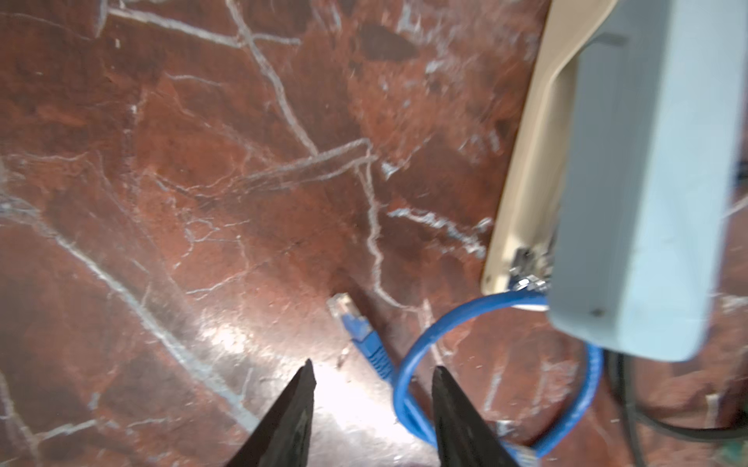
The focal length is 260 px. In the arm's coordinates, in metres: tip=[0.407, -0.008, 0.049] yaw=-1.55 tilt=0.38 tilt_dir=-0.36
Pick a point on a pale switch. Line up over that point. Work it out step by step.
Pale switch: at (648, 182)
Spot straight below the gripper: (361, 343)
Gap right in the picture ≈ 0.077 m
Gap up in the picture ≈ 0.066 m
Picture right, in the arm's axes = (cos(yaw), sin(yaw)) = (cos(-1.55), sin(-1.55)) = (0.021, -1.000)
Picture up, in the arm's axes = (-sin(yaw), cos(yaw)) = (1.000, 0.021)
Move = gap right × picture right + gap up × picture up = 0.077 × (0.021, -1.000) + 0.066 × (1.000, 0.021) = (0.068, -0.076) m
Target = tip + move = (0.407, -0.008) + (0.068, -0.076) = (0.475, -0.084) m
Length of the move = √(0.068² + (-0.076)²) = 0.102 m
Lined up before the move (within 0.02 m)? 0.102 ≥ 0.02, so no
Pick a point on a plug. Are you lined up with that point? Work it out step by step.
Plug: at (351, 321)
Spot straight below the gripper: (361, 343)
Gap right in the picture ≈ -0.004 m
Gap up in the picture ≈ 0.009 m
Picture right, in the arm's axes = (cos(yaw), sin(yaw)) = (cos(-1.55), sin(-1.55)) = (0.021, -1.000)
Picture up, in the arm's axes = (-sin(yaw), cos(yaw)) = (1.000, 0.021)
Move = gap right × picture right + gap up × picture up = -0.004 × (0.021, -1.000) + 0.009 × (1.000, 0.021) = (0.009, 0.004) m
Target = tip + move = (0.407, -0.008) + (0.009, 0.004) = (0.416, -0.004) m
Length of the move = √(0.009² + 0.004²) = 0.010 m
Lined up (within 0.02 m)? 0.010 < 0.02, so yes
